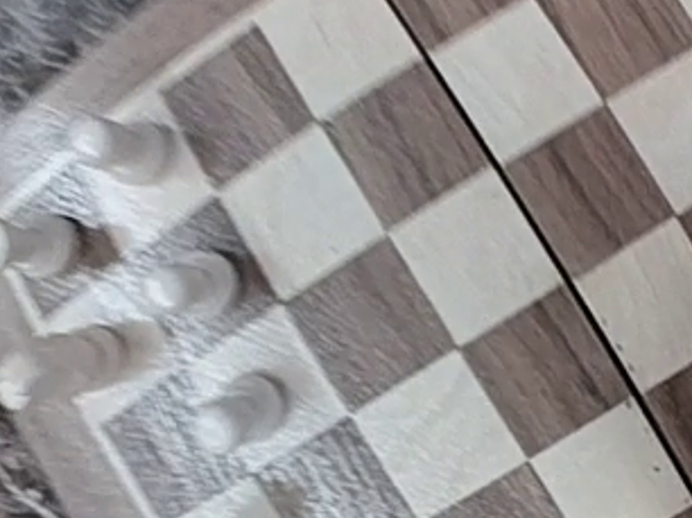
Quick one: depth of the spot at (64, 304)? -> 19.4 cm
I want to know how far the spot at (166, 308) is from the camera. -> 18.7 cm
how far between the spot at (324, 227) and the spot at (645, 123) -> 7.7 cm
